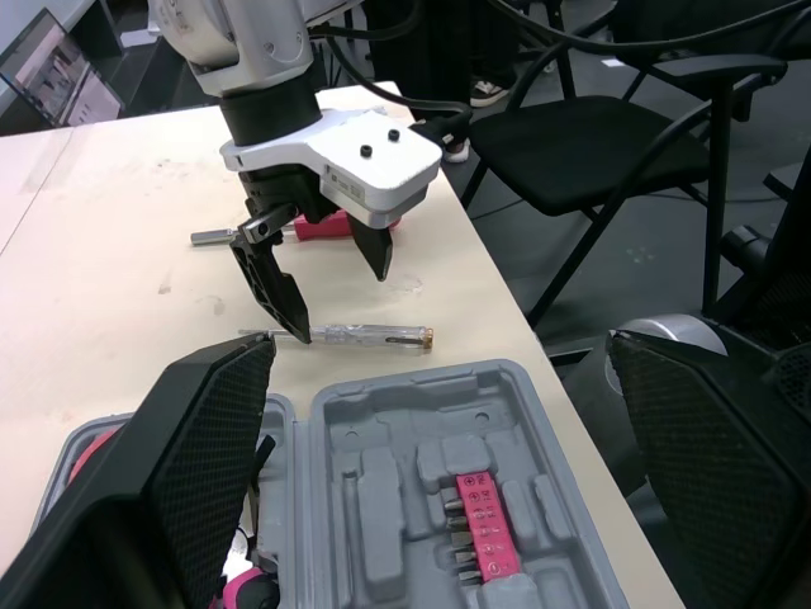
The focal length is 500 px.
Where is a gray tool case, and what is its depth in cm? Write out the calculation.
Position in the image: (356, 478)
Endpoints: (260, 484), (575, 484)
Apparent span = 575 − 260 = 315 px
True span ≈ 14.5 cm
Distance from the camera = focal length × true span / apparent span = 500 × 14.5 / 315 = 23.0 cm
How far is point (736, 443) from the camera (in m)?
0.064
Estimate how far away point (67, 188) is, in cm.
52.2
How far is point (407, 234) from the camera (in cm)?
40.0
